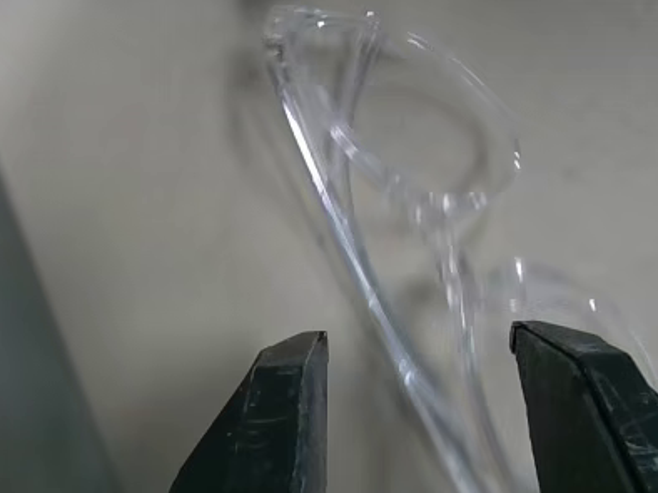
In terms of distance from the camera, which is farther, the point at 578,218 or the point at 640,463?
the point at 578,218

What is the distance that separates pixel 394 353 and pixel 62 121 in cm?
8.8

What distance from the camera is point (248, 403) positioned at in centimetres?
7.8

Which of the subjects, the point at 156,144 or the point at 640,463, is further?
the point at 156,144

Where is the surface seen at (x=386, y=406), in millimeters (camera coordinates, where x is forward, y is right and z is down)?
(123, 11, 31)

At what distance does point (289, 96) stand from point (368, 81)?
1.8cm

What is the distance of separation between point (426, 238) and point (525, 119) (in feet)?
0.12

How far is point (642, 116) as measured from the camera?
14.6 cm

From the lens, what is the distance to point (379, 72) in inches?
5.90

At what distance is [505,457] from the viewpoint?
120 millimetres

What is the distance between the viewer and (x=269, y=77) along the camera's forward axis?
150 mm

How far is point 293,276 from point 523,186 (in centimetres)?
5.3

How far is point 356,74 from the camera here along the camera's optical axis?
0.15 meters

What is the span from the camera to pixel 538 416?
4.02 inches

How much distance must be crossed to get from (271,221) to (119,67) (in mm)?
52

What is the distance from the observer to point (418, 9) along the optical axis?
156 mm

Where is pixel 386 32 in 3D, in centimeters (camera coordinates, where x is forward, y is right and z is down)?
(15.4, 1.3, -4.9)

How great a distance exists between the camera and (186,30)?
155 millimetres

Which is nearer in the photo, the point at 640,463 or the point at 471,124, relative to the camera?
the point at 640,463

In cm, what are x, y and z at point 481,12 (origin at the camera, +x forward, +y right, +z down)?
(15.5, 3.6, -5.5)

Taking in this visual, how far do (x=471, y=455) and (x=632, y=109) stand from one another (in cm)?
8.6
